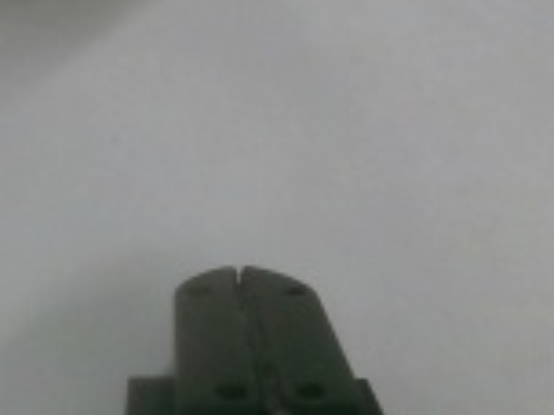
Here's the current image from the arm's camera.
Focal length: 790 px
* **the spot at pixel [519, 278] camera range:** 14.4 centimeters
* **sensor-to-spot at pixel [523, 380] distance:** 13.3 centimeters
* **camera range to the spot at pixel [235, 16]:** 15.4 centimeters
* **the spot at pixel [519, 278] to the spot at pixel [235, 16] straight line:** 7.0 centimeters
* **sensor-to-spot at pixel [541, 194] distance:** 15.7 centimeters
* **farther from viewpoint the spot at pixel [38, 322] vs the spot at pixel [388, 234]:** the spot at pixel [388, 234]
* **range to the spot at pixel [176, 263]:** 12.1 centimeters
